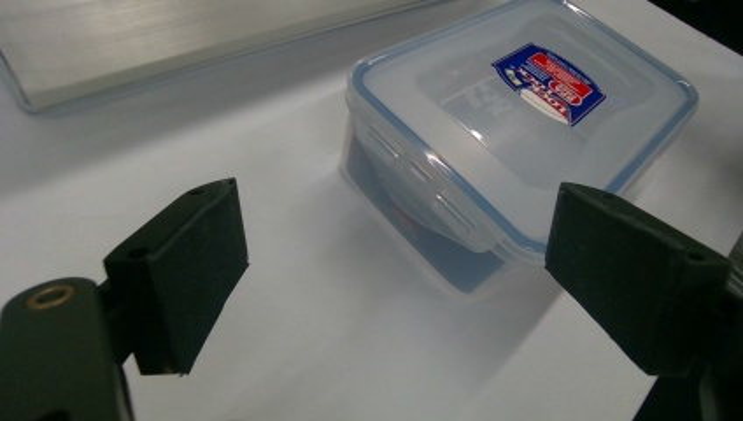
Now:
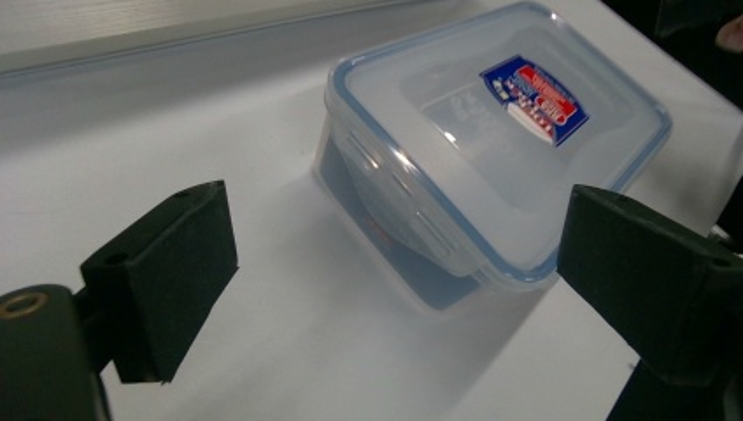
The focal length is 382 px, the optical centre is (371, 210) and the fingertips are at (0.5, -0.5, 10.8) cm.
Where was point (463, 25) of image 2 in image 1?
[476, 19]
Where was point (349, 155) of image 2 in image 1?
[371, 147]
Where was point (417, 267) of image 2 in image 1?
[443, 252]
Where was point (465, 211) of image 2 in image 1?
[482, 191]
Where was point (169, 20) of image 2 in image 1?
[203, 42]
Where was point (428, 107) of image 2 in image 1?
[447, 102]
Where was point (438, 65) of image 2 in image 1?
[453, 59]
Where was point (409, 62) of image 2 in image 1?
[423, 58]
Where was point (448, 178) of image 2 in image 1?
[465, 162]
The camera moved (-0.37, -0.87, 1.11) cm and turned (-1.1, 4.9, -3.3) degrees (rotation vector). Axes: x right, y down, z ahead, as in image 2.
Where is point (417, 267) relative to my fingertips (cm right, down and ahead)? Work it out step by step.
Same point in image 1: (443, 252)
Lens distortion: small
With the camera's turn undone = (443, 252) rotated by (1.1, -4.9, 3.3) degrees = (407, 247)
Shift in y = 247 - 267 = -20 px
Pixels from centre = 247 - 210 = 37 px
Depth = (focal length · move down - pixels from centre · move ahead) / shift = (382 · (-0.87) - 37 · 1.11) / (-20) = (-332.34 - 41.07) / (-20) = -373.41 / (-20) = 18.7 cm
Right of the camera = (x - centre x) · depth / focal length = (417 - 371) · 18.7 / 382 = 2.3 cm
Down from the camera = (y - centre y) · depth / focal length = (267 - 210) · 18.7 / 382 = 2.8 cm
From the fingertips = (right, down, depth) - fingertips = (2.3, 2.8, 18.7) - (0.5, -0.5, 10.8) = (1.8, 3.3, 7.9) cm
Between the fingers? no
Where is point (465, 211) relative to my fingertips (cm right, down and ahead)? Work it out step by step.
Same point in image 1: (482, 191)
Lens distortion: small
With the camera's turn undone = (482, 191) rotated by (1.1, -4.9, 3.3) degrees = (449, 189)
Shift in y = 189 - 211 = -22 px
Pixels from centre = 189 - 210 = -21 px
Depth = (focal length · move down - pixels from centre · move ahead) / shift = (382 · (-0.87) - (-21) · 1.11) / (-22) = (-332.34 - (-23.31)) / (-22) = -309.03 / (-22) = 14.0 cm
Right of the camera = (x - centre x) · depth / focal length = (465 - 371) · 14.0 / 382 = 3.4 cm
Down from the camera = (y - centre y) · depth / focal length = (211 - 210) · 14.0 / 382 = 0.0 cm
From the fingertips = (right, down, depth) - fingertips = (3.4, 0.0, 14.0) - (0.5, -0.5, 10.8) = (2.9, 0.5, 3.2) cm
Between the fingers? no
